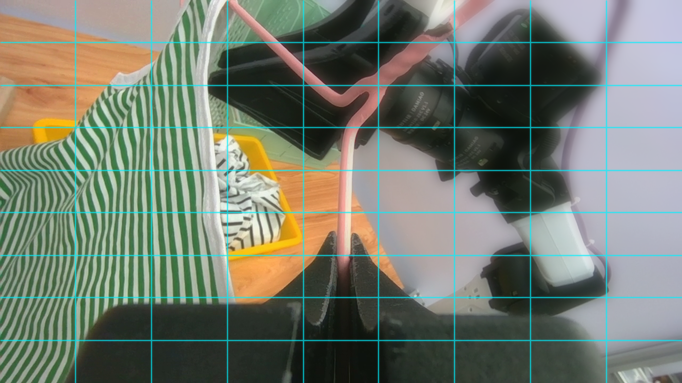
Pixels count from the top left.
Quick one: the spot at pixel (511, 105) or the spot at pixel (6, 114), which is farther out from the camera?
spot at pixel (6, 114)
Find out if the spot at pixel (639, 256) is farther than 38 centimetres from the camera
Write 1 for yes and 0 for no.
1
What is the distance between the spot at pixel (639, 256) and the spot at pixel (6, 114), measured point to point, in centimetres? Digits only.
109.5
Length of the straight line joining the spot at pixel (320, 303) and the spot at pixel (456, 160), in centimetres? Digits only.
21.5
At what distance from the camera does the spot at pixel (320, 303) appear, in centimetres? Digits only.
7.6
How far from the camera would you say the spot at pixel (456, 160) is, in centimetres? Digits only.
26.4
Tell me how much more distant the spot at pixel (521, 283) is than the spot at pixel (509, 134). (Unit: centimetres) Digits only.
19.3
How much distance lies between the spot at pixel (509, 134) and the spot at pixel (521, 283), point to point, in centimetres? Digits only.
27.5
